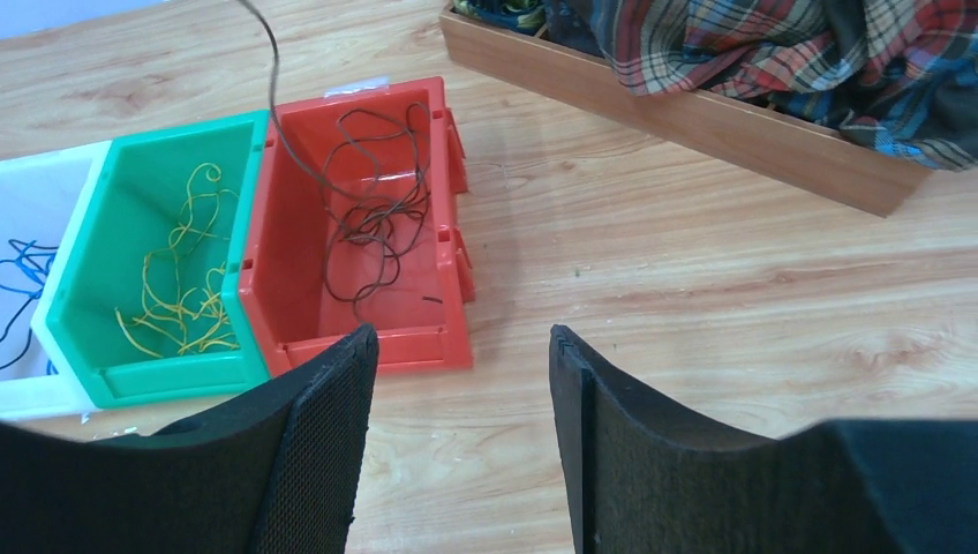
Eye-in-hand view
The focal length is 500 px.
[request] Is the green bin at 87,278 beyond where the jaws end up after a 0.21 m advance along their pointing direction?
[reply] No
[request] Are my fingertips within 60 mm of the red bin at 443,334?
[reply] No
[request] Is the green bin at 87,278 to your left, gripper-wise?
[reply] Yes
